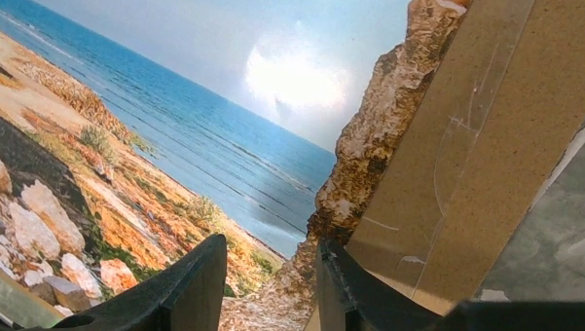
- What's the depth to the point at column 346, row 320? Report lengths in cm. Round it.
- roughly 7 centimeters
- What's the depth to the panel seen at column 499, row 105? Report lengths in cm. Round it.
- roughly 11 centimeters
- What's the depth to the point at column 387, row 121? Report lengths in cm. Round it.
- roughly 12 centimeters
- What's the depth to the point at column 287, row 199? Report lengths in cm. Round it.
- roughly 15 centimeters
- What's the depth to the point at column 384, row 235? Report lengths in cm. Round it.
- roughly 14 centimeters
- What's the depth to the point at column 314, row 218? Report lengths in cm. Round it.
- roughly 15 centimeters
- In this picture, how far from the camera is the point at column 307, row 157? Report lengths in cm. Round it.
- roughly 14 centimeters
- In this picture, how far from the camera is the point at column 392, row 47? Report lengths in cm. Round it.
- roughly 11 centimeters
